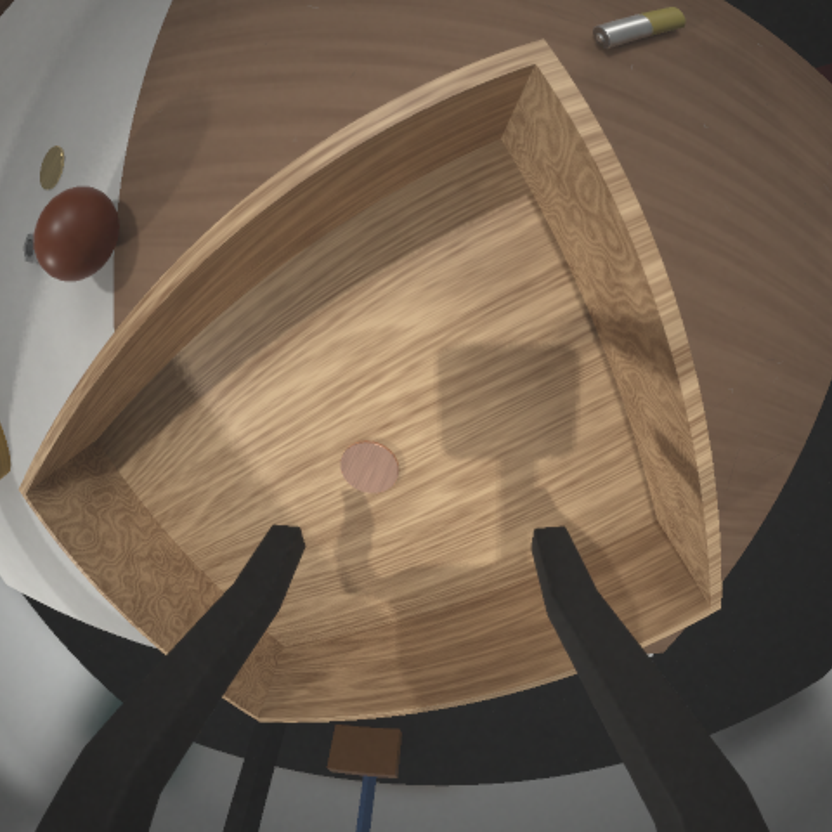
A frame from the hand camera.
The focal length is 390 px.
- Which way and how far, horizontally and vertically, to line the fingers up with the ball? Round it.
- Left: 13 centimeters, up: 11 centimeters
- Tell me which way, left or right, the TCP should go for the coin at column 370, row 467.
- Left
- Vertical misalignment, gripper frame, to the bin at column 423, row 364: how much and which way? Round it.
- Up: 4 centimeters
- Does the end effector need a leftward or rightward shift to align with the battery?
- Right
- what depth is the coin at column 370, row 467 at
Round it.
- 16 centimeters
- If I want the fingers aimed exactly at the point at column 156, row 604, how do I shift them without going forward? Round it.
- Left: 15 centimeters, down: 8 centimeters
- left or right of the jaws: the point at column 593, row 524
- Right
